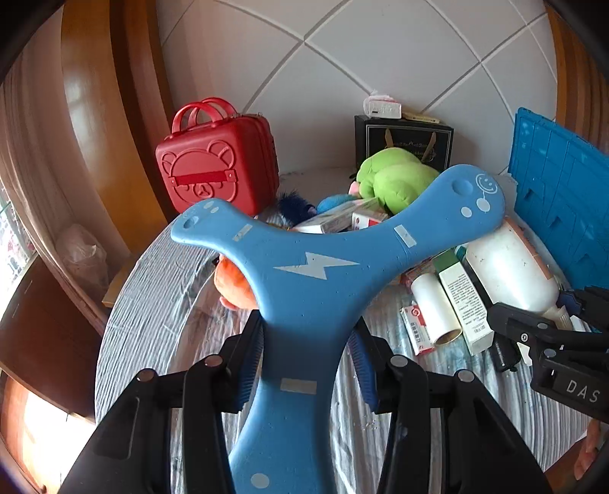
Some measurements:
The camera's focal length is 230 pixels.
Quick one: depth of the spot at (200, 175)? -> 464 mm
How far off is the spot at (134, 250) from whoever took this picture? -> 816 mm
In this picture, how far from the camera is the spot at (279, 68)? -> 514 mm
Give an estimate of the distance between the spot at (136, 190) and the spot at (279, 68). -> 603 mm
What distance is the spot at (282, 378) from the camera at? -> 93 mm
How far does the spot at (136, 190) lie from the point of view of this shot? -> 625 mm
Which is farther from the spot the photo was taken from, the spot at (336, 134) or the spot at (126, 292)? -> the spot at (336, 134)
